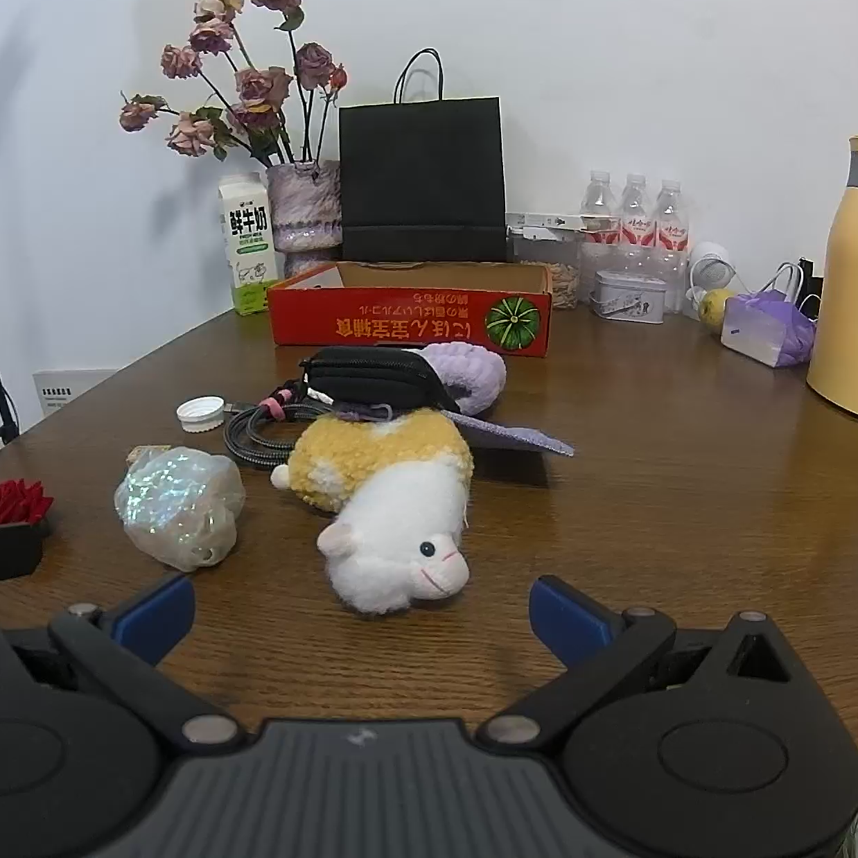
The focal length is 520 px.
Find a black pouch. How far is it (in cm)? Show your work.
Pixel: (395, 378)
Opposite edges: (303, 370), (442, 384)
Size in the image = sqrt((442 - 303)**2 + (384 - 370)**2) = 140 px
Actual size ~ 7.4 cm
Distance = focal length * actual size / size in the image = 520 * 7.4 / 140 = 27.5 cm
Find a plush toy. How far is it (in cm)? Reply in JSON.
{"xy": [395, 481], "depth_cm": 23.6}
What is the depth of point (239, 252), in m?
0.747
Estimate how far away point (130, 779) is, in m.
0.043
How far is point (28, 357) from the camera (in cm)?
118.8
